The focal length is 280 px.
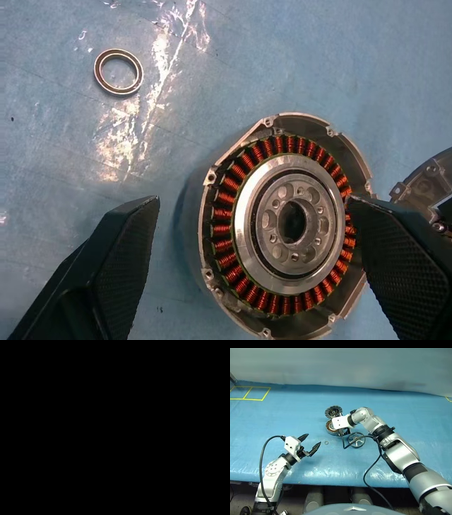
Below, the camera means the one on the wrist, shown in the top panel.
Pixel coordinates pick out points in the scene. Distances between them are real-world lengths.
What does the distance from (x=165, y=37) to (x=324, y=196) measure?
116 mm

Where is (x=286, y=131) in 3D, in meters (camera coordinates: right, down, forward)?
(0.034, -0.021, 0.149)

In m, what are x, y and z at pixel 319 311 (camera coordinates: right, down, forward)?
(0.047, 0.068, 0.136)

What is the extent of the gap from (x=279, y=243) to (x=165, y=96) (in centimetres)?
9.2

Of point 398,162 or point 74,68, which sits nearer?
point 74,68

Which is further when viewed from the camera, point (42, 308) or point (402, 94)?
point (402, 94)

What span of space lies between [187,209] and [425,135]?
23.6cm

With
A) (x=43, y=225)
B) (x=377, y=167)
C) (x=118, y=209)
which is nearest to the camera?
(x=118, y=209)

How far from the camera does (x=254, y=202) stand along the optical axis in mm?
125

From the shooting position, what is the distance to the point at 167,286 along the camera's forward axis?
134 mm

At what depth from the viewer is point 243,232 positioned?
0.12 m

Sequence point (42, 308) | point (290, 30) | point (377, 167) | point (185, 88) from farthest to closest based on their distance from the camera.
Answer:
point (377, 167) > point (290, 30) > point (185, 88) > point (42, 308)

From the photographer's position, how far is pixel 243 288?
12.2 centimetres

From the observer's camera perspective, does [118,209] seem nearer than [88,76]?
Yes

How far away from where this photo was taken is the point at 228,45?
162 mm

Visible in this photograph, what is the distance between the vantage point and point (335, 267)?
138mm

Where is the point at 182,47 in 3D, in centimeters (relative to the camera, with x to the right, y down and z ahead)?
(-2.3, -6.7, 14.9)

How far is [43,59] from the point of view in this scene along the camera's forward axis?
0.391 ft

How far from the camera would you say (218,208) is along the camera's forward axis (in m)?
0.12

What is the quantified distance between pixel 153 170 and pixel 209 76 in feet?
0.20

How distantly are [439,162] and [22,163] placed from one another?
19.1cm

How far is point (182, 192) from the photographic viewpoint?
144 mm

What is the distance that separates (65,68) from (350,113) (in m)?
0.19
